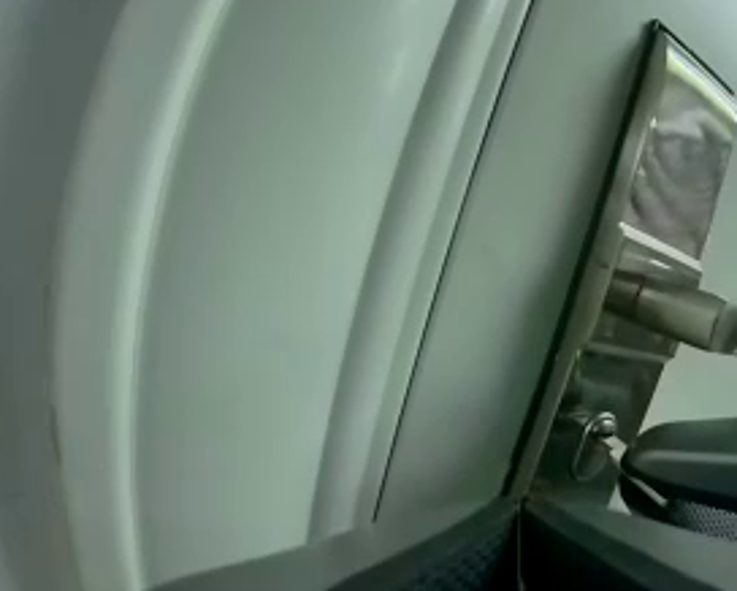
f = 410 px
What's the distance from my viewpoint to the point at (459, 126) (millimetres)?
133 mm
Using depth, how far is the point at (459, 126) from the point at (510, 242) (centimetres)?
4.8 cm
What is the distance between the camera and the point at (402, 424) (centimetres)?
15.9 cm
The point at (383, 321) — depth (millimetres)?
143 mm
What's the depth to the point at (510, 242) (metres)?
0.150 m
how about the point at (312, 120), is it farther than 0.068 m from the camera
Yes
